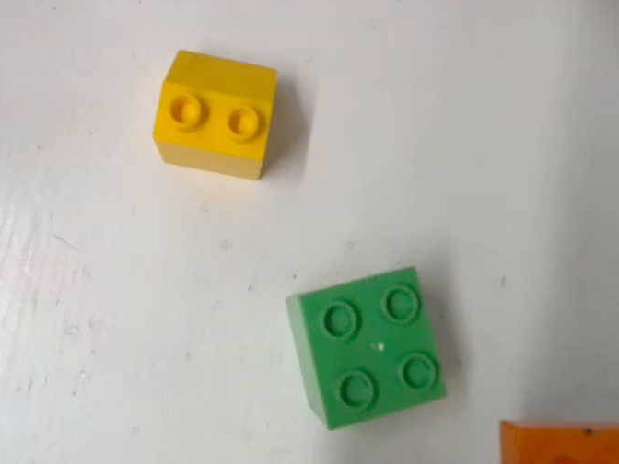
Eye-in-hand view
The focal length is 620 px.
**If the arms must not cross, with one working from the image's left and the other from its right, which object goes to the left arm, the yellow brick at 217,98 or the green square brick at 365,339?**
the yellow brick

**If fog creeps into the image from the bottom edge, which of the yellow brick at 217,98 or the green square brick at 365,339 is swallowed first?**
the green square brick

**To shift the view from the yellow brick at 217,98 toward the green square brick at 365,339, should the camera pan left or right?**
right

